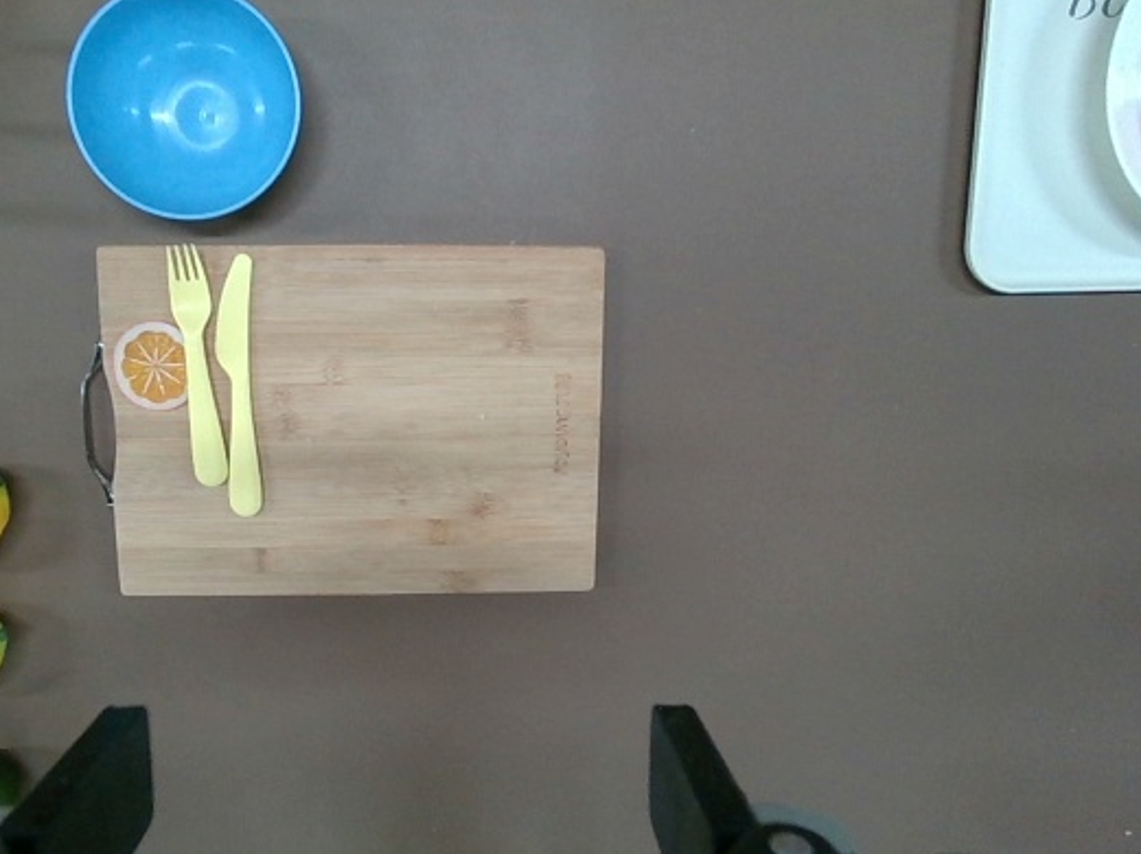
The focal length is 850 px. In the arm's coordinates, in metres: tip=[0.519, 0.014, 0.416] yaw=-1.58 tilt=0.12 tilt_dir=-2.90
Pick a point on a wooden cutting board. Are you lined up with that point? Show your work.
Wooden cutting board: pixel (428, 377)
Going straight down, the gripper lands at: (421, 373)
Error right in the image ~ 0.005 m
Error up in the image ~ -0.003 m
Image right, in the arm's axes = (cos(yaw), sin(yaw)) = (cos(-1.58), sin(-1.58)) = (-0.009, -1.000)
Image up, in the arm's axes = (-sin(yaw), cos(yaw)) = (1.000, -0.009)
Move = error right * image right + error up * image up = 0.005 * (-0.009, -1.000) + (-0.003) * (1.000, -0.009) = (-0.003, -0.005) m
Goal = tip + move = (0.519, 0.014) + (-0.003, -0.005) = (0.516, 0.009) m
Distance to move = sqrt((-0.003)**2 + (-0.005)**2) = 0.006 m
Lined up (within 0.02 m)? 0.006 < 0.02, so yes
